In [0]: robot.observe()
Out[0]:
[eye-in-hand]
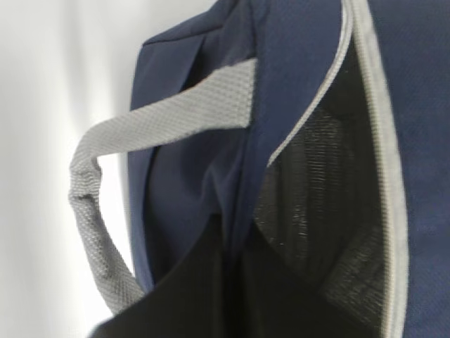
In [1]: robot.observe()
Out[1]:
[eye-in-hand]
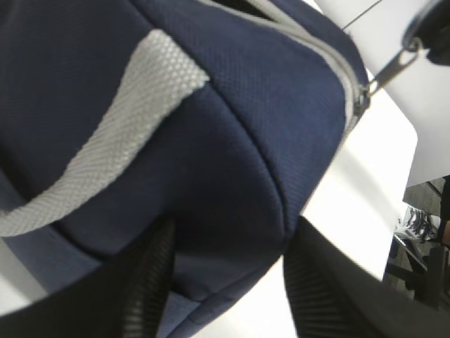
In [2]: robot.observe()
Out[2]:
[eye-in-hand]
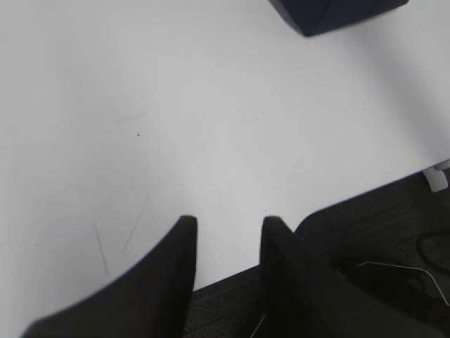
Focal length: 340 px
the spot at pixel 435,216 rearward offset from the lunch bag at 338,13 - 0.661 m
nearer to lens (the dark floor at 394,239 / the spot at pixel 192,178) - the spot at pixel 192,178
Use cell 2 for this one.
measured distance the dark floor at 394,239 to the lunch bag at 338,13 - 0.841 m
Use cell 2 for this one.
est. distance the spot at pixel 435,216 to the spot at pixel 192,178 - 0.965 m
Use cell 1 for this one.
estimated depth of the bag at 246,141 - 0.094 m
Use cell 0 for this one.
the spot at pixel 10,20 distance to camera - 0.290 m
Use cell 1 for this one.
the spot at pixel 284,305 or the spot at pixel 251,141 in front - the spot at pixel 251,141
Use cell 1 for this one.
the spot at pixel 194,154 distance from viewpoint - 0.101 m
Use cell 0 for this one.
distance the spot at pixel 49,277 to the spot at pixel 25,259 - 0.025 m
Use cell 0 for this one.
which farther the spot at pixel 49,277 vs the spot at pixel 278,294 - the spot at pixel 49,277
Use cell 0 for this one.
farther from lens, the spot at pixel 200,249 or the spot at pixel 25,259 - the spot at pixel 25,259
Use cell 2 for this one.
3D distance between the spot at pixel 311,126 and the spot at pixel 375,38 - 0.133 m
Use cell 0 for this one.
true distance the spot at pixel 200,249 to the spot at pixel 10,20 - 0.297 m
